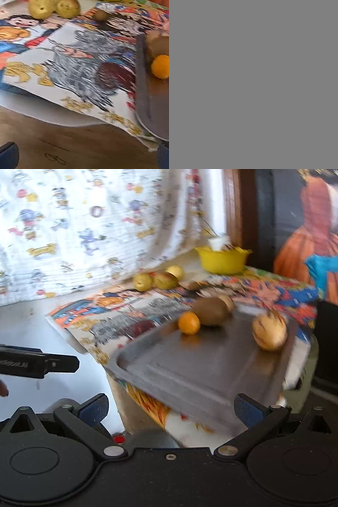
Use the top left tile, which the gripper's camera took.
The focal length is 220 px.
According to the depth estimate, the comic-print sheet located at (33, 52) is 302 millimeters from the camera.
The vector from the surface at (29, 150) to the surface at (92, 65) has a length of 266 millimeters.
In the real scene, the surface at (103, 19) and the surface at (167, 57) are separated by 241 millimeters, point to point.
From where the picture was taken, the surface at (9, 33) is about 352 millimeters away.
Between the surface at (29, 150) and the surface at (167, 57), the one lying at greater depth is the surface at (29, 150).
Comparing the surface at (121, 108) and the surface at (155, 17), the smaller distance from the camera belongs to the surface at (121, 108).
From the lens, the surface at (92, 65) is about 290 millimeters away.
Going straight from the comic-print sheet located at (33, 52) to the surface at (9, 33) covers 86 millimeters.
